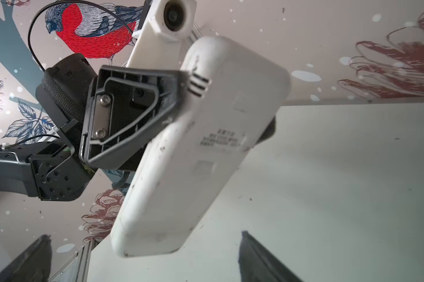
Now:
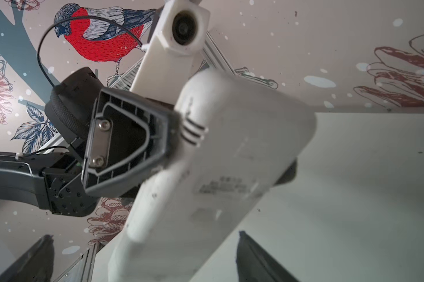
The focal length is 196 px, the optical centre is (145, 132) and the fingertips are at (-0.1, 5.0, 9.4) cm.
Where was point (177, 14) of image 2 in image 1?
[168, 2]
